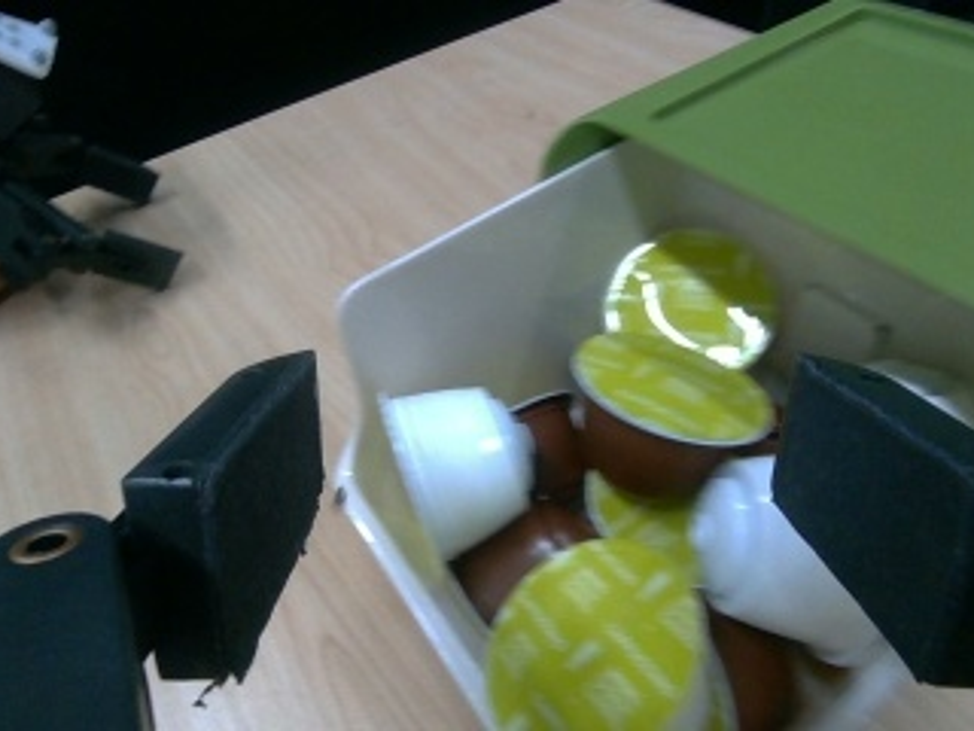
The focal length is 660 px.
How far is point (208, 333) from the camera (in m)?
0.33
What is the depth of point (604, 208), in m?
0.21
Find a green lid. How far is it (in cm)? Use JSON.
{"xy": [926, 129], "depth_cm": 18.0}
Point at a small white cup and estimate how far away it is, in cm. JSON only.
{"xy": [771, 586], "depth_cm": 14.9}
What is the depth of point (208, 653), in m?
0.07
